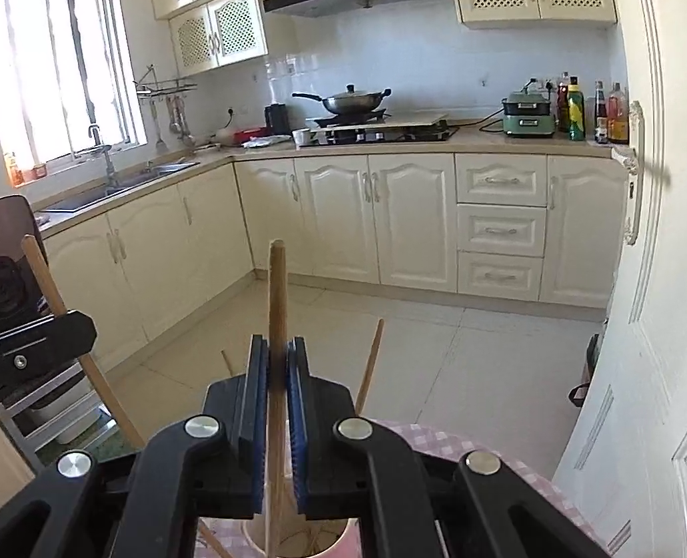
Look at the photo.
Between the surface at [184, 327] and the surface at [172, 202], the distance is 0.64 meters.
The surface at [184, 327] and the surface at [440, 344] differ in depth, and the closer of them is the surface at [440, 344].
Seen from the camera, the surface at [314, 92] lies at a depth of 2.31 meters.
